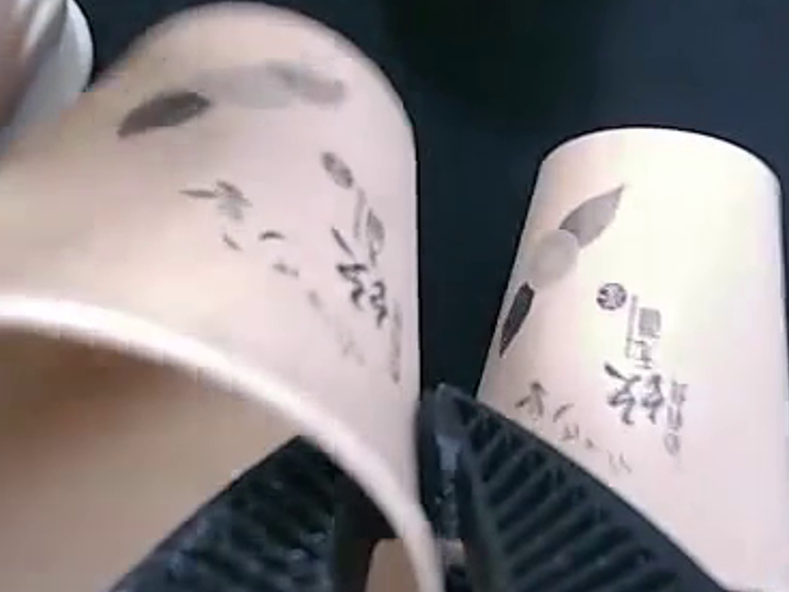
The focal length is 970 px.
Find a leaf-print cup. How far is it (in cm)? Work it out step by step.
Pixel: (637, 352)
Edges: (478, 391), (788, 365)
Size in pixels = sqrt((788 - 478)^2 + (391 - 365)^2) = 311 px
Real size ≈ 6.0 cm
Distance = focal length * real size / size in pixels = 970 * 6.0 / 311 = 18.7 cm
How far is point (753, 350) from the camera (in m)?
0.180
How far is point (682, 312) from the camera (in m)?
0.176
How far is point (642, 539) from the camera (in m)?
0.102
